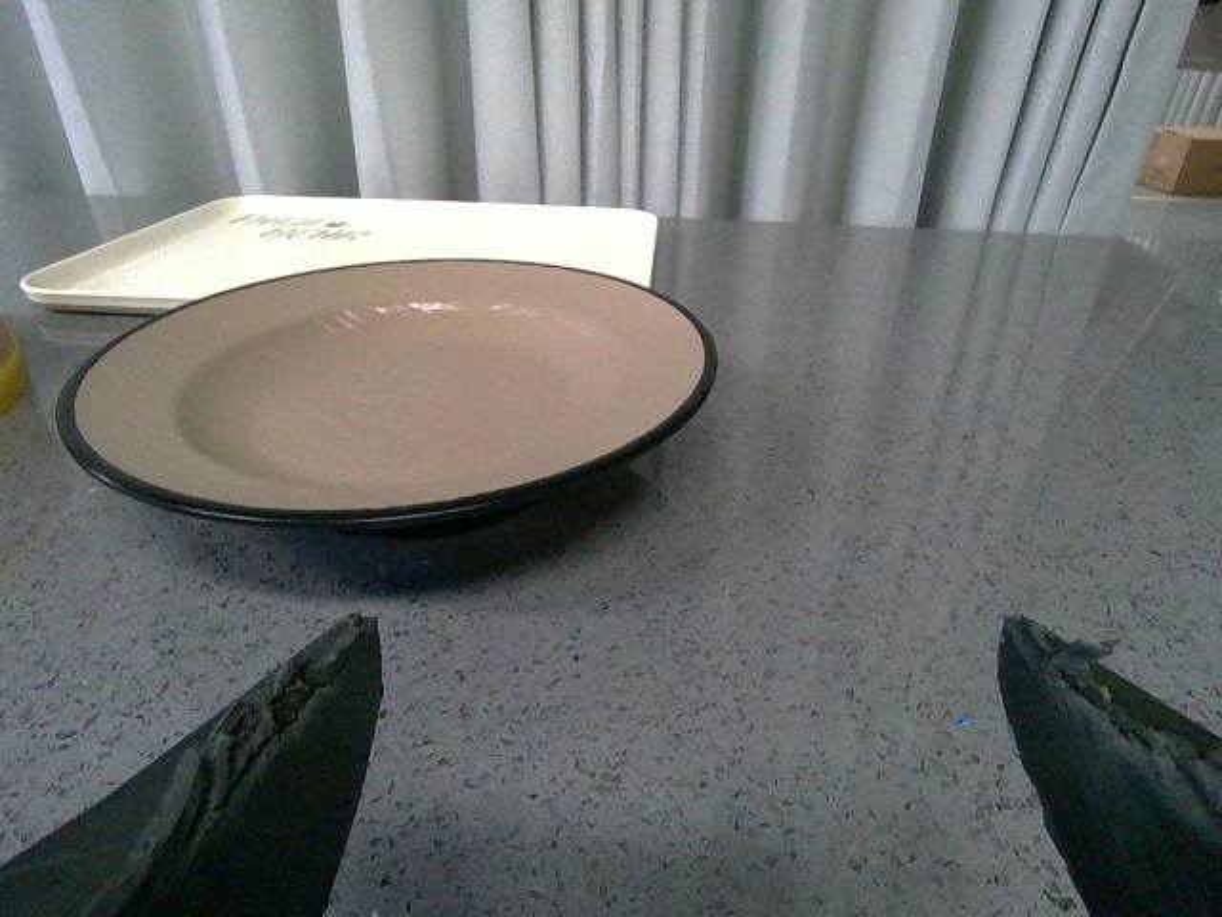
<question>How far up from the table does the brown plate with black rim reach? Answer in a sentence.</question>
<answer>The brown plate with black rim rises 2.0 inches from the table.</answer>
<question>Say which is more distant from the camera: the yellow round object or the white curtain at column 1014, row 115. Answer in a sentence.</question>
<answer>Looking at the yellow round object and the white curtain at column 1014, row 115, the one further back is the white curtain.</answer>
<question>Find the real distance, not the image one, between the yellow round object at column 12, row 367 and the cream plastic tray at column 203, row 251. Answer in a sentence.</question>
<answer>The distance of the yellow round object at column 12, row 367 from the cream plastic tray at column 203, row 251 is about 9.9 inches.</answer>
